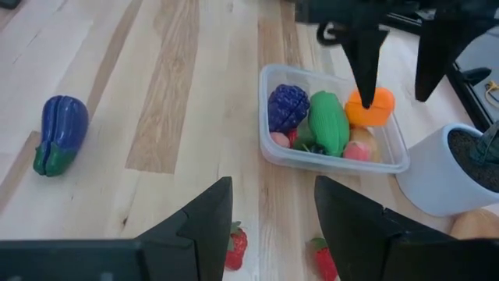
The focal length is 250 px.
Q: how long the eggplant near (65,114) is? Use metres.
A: 0.069 m.
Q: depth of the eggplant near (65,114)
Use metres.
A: 0.217 m.
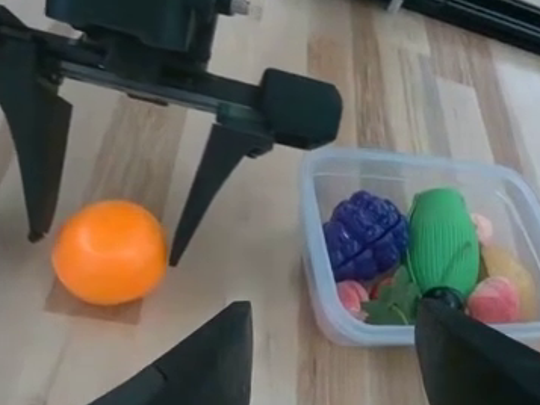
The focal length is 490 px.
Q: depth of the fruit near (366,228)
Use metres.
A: 0.280 m.
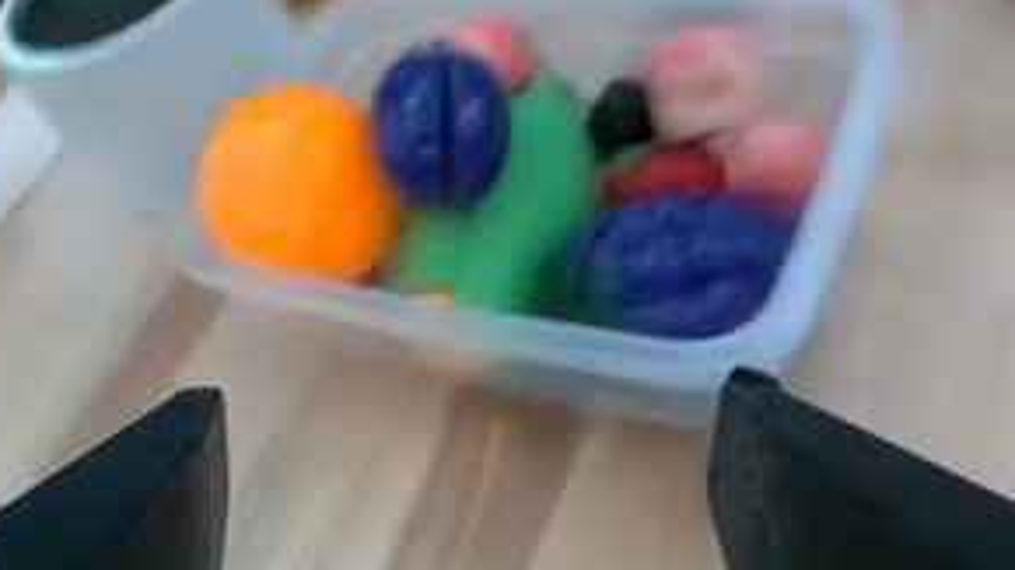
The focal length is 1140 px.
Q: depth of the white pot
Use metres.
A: 0.365 m.
